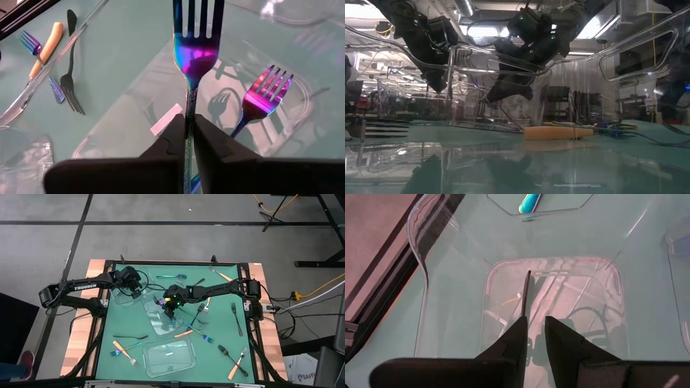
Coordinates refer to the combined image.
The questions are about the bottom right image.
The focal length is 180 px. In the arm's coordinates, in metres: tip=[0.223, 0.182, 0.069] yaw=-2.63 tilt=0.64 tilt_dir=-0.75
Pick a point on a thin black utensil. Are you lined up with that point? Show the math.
Thin black utensil: at (526, 294)
Where the gripper would land if lowered vertically: (545, 329)
Gap right in the picture: about -0.018 m
Gap up in the picture: about 0.038 m
Picture right, in the arm's axes = (cos(yaw), sin(yaw)) = (cos(-2.63), sin(-2.63)) = (-0.872, -0.490)
Picture up, in the arm's axes = (-sin(yaw), cos(yaw)) = (0.490, -0.872)
Move = gap right * picture right + gap up * picture up = -0.018 * (-0.872, -0.490) + 0.038 * (0.490, -0.872) = (0.034, -0.024) m
Goal = tip + move = (0.223, 0.182) + (0.034, -0.024) = (0.257, 0.158) m
Distance to move = sqrt(0.034^2 + (-0.024)^2) = 0.042 m
Lined up (within 0.02 m)? 0.042 >= 0.02, so no
